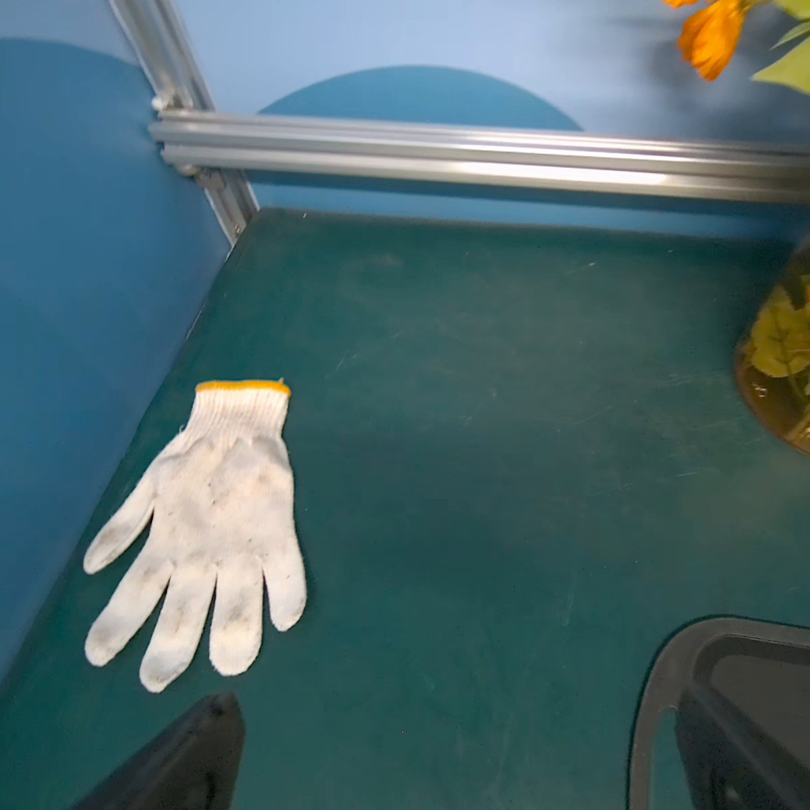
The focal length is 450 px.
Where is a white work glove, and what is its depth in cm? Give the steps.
Pixel: (215, 487)
Endpoints: (94, 538), (295, 535)
Size in the image = √((295 - 94)² + (538 - 535)²) = 201 px
Physical size ≈ 14.0 cm
Distance = focal length × physical size / size in the image = 450 × 14.0 / 201 = 31.3 cm
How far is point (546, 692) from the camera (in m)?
0.262
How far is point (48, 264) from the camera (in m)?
0.316
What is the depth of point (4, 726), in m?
0.264
